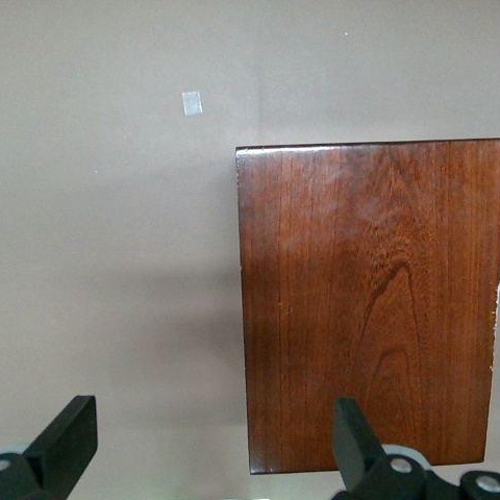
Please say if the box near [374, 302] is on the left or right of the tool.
right
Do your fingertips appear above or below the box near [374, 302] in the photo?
below
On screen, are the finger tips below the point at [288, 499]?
no
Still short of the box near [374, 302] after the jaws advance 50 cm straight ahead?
no
